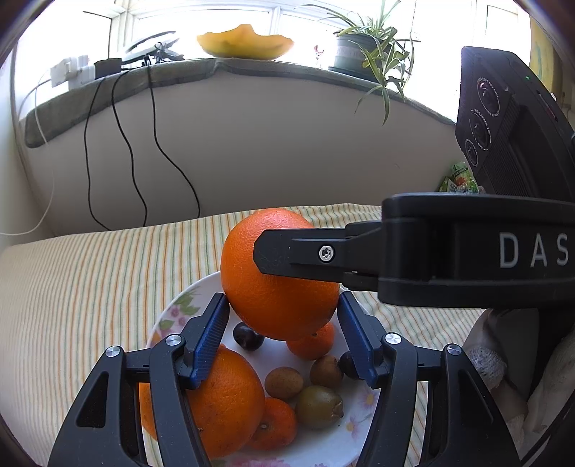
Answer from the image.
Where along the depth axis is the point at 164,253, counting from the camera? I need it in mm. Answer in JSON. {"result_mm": 215}
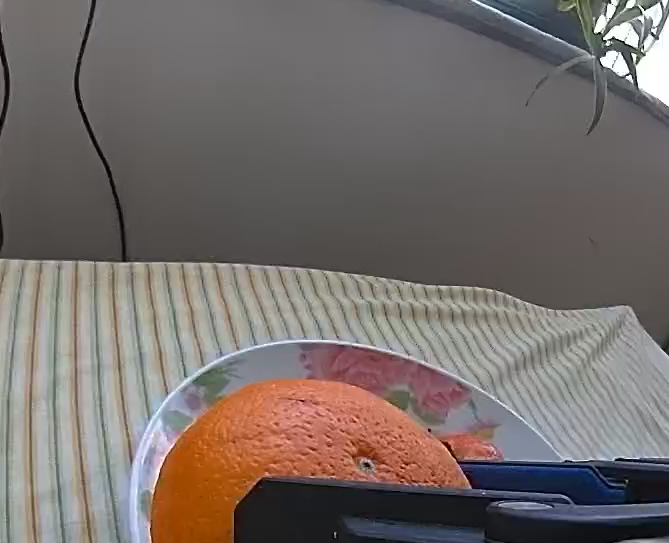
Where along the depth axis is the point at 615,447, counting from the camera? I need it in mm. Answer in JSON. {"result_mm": 318}
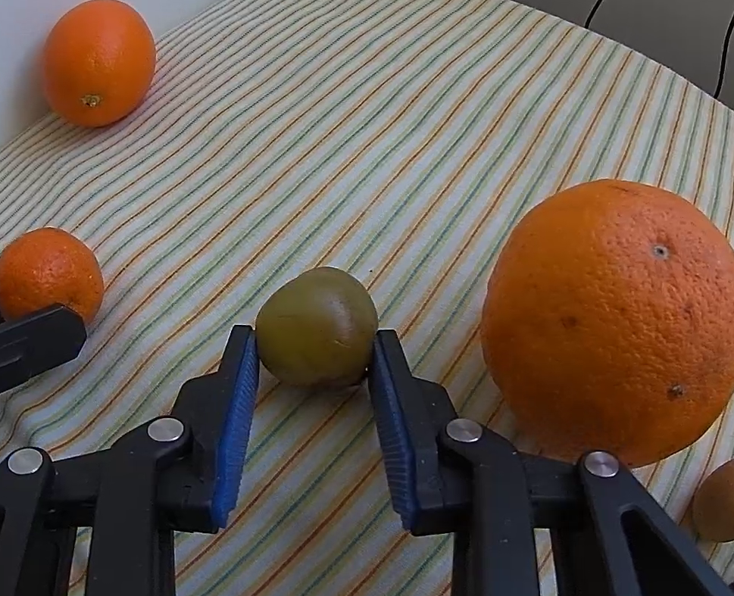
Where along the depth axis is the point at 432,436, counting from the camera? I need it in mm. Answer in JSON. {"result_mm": 84}
